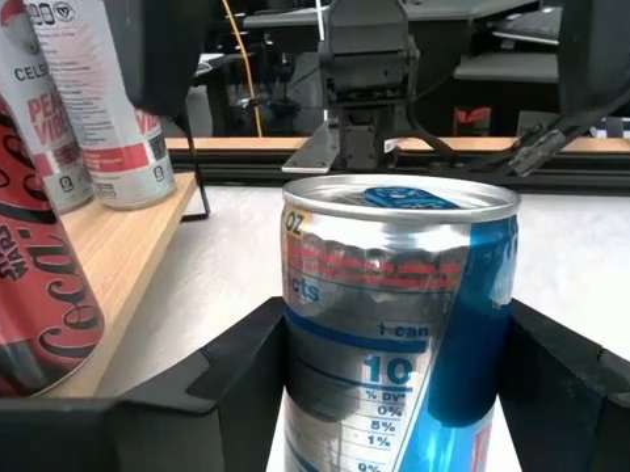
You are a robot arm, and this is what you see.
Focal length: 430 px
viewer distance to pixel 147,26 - 8 cm
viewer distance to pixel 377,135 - 41 cm
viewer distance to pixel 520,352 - 8 cm
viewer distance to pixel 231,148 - 52 cm
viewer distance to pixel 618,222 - 32 cm
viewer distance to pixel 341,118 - 40 cm
